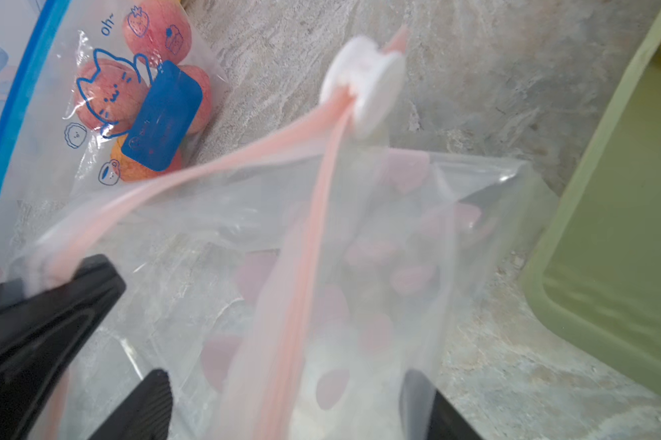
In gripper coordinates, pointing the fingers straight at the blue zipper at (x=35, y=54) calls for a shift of 19.8 cm to the left and 6.4 cm up.
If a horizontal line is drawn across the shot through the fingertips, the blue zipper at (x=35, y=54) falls above it.
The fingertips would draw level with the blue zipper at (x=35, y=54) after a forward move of 21.7 cm.
